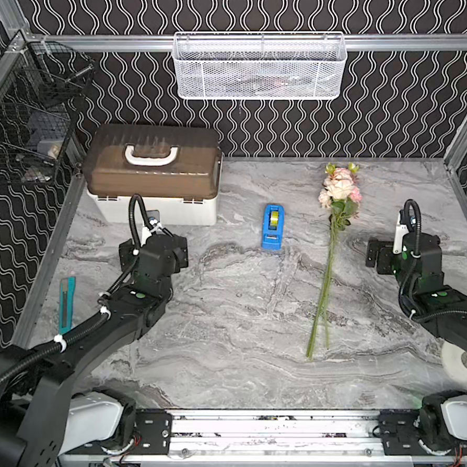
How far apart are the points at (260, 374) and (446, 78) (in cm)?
89.5
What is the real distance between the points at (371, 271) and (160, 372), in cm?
55.5
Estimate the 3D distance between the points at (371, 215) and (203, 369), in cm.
60.8
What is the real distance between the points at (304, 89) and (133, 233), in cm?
52.4
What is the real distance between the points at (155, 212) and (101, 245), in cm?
33.5
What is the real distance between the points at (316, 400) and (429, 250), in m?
0.39
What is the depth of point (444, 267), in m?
0.99
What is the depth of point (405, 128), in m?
1.18
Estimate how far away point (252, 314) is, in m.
0.91
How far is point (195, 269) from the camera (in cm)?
98.4
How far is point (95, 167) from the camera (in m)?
1.00
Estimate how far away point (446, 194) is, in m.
1.15
